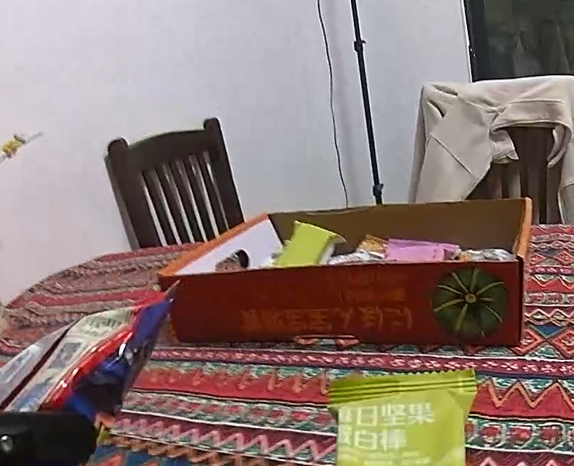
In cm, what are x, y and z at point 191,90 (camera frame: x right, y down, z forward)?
(-26.4, -38.9, 136.2)

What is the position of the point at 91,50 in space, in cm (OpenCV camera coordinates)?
(-44.6, -42.5, 107.3)

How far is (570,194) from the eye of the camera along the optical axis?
3.859 ft

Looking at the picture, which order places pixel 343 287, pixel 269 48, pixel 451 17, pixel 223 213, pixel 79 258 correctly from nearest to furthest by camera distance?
pixel 343 287 < pixel 79 258 < pixel 223 213 < pixel 269 48 < pixel 451 17

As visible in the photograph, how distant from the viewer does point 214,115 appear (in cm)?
143.5

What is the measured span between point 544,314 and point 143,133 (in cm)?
103.4

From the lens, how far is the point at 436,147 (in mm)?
1323

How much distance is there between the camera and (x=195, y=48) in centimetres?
137.8

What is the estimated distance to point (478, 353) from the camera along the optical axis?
0.36 metres

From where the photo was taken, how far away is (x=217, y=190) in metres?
1.40

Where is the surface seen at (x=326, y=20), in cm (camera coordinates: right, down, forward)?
(10.8, -81.0, 186.6)

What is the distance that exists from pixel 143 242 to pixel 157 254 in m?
0.23

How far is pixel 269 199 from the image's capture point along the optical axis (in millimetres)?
1653

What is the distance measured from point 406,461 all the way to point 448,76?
1956mm

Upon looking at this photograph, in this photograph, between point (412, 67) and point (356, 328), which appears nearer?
point (356, 328)

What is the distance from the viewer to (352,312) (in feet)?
1.33

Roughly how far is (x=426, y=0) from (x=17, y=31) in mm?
1462

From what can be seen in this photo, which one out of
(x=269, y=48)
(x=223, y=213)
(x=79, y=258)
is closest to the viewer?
(x=79, y=258)

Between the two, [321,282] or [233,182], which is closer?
[321,282]

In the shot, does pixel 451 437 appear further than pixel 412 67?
No

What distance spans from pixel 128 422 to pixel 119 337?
0.691ft

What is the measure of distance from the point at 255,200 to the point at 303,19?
738 millimetres

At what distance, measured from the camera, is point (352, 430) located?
14.4 centimetres
